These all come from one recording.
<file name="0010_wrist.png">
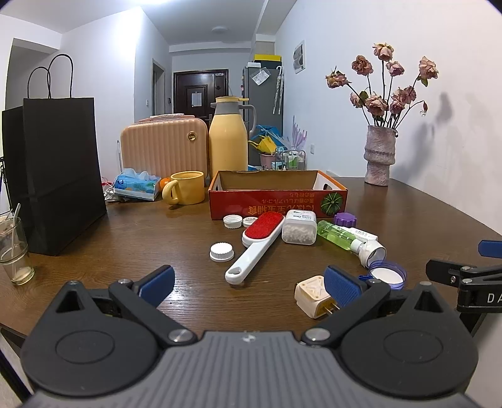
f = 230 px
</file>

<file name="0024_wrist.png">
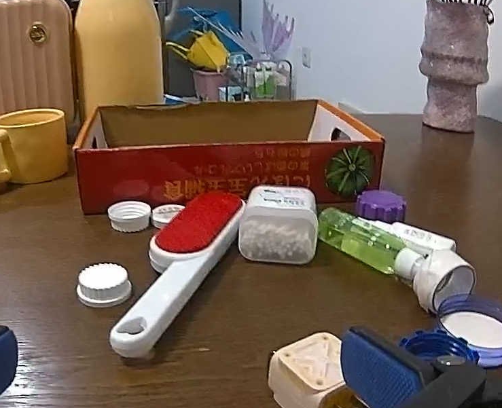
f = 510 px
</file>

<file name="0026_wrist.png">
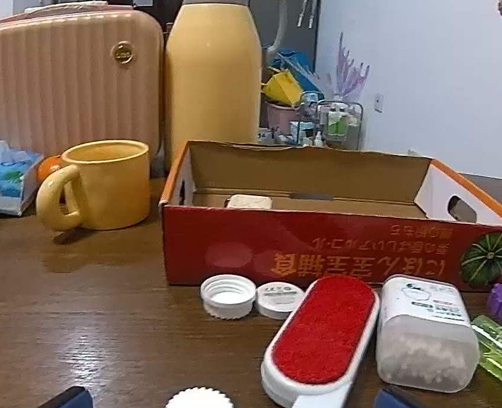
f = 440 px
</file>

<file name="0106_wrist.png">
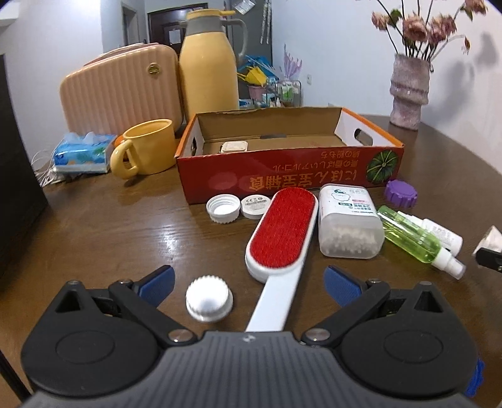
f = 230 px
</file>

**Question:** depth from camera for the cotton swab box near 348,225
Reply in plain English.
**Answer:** Around 206 mm.

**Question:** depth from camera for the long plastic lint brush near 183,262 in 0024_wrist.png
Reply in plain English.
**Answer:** Close to 380 mm.

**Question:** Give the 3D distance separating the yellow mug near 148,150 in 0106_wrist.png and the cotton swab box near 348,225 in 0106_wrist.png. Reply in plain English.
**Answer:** Close to 330 mm.

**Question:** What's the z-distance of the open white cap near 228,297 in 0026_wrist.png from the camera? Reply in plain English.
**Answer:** About 319 mm from the camera.

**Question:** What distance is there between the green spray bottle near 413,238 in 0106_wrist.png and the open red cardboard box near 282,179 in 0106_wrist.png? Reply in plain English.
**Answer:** Somewhere around 178 mm.

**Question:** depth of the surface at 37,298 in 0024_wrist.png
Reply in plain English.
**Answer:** 361 mm from the camera.

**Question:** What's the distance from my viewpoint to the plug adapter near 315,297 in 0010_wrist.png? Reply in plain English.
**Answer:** 254 mm.

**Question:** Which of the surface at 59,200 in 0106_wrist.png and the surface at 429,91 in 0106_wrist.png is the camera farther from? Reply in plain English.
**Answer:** I'd go with the surface at 429,91 in 0106_wrist.png.

